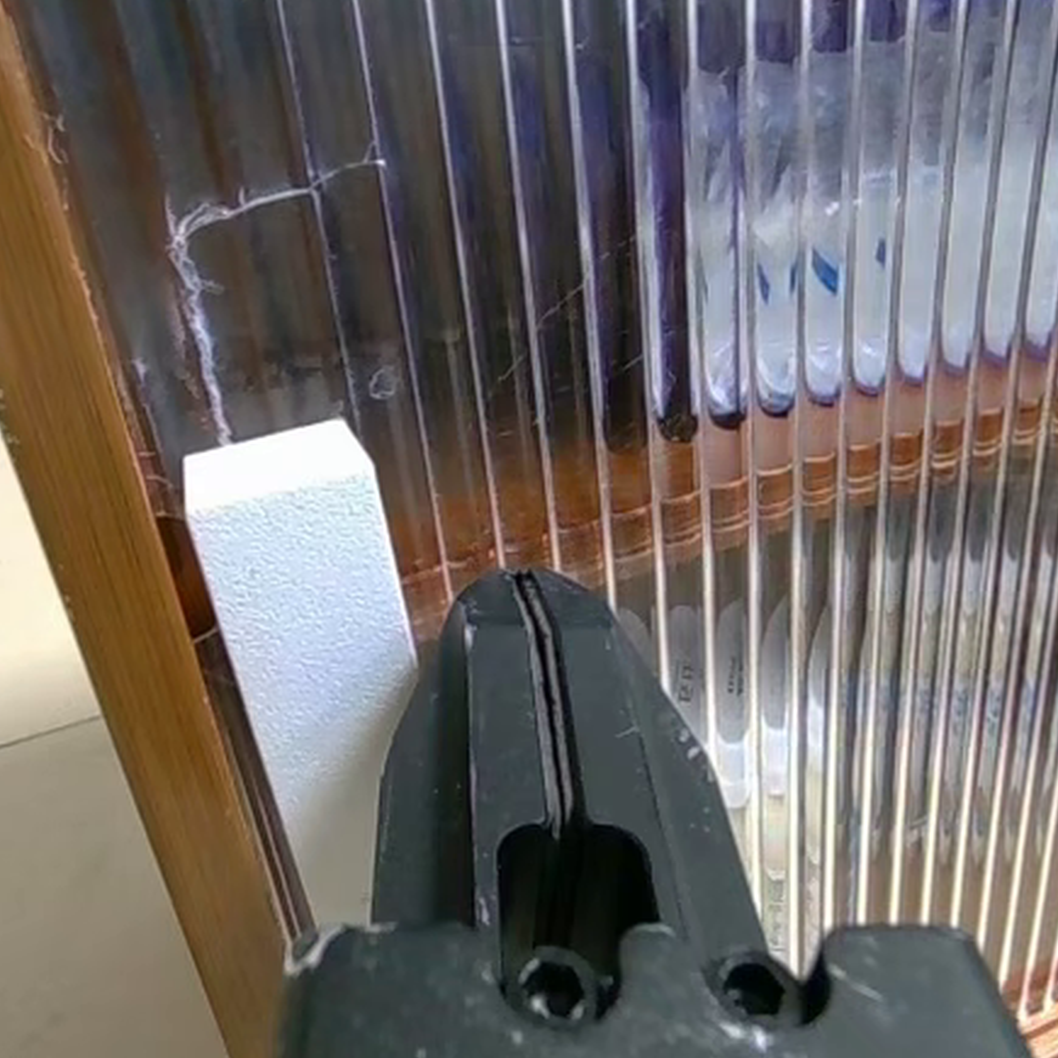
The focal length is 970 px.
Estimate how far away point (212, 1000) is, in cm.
11.7
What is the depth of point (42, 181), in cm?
8.0
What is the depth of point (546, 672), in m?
0.086
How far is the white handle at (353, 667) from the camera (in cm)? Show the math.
Actual span ≈ 1.7 cm
Opposite edges: (244, 695), (414, 652)
Apparent span = √((414 - 244)² + (695 - 652)²) = 175 px
Distance = focal length × actual span / apparent span = 970 × 1.7 / 175 = 9.4 cm
